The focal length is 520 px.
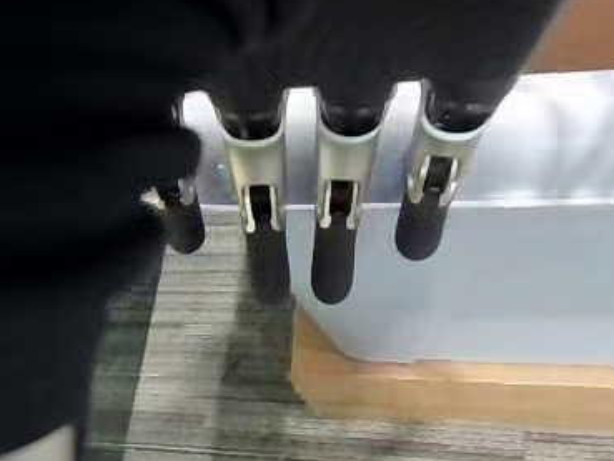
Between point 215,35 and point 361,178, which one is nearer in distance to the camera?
point 215,35

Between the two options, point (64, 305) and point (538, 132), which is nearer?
point (64, 305)

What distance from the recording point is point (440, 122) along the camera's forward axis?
11.6cm

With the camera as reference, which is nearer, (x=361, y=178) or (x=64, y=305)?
(x=64, y=305)

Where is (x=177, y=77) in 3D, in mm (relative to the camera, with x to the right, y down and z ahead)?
(-16, -19, 67)

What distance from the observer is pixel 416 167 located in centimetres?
14.0

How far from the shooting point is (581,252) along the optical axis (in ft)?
0.75

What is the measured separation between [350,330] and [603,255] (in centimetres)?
19.5

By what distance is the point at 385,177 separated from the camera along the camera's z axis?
6.99 inches

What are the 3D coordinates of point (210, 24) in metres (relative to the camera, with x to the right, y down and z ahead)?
(-0.012, -0.024, 0.066)

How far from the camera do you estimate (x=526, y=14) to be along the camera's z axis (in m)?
0.08

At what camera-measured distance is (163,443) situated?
2.007ft

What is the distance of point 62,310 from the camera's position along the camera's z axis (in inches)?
2.34

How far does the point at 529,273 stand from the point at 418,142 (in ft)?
0.53

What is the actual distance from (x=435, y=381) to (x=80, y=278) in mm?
441

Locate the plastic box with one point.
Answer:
(591, 248)

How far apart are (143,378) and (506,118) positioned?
599 mm

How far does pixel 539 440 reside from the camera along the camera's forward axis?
0.57 m
